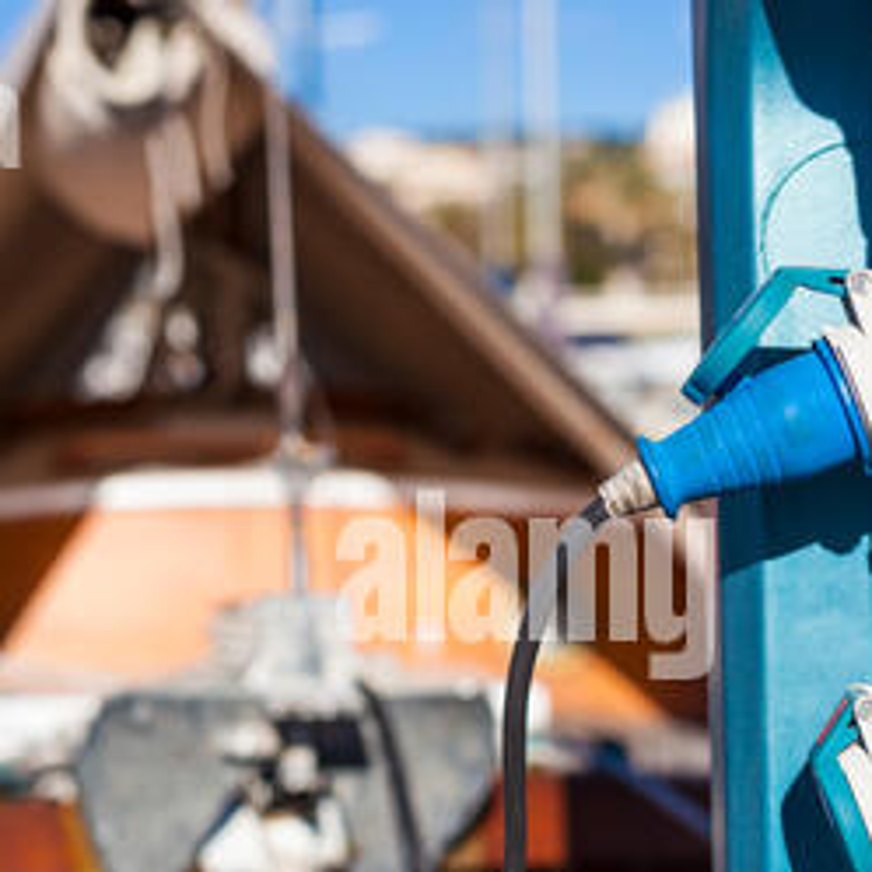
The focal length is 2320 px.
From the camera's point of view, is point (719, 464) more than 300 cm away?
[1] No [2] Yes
1
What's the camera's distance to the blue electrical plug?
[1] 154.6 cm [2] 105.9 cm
2
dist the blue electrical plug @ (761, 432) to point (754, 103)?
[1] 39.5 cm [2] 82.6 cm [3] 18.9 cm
3
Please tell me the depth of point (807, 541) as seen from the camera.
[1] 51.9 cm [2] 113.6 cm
2
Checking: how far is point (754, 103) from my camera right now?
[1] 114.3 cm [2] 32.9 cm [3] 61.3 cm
1
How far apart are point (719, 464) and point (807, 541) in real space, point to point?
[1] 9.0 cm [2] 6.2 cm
1
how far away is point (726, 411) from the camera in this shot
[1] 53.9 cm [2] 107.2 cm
2
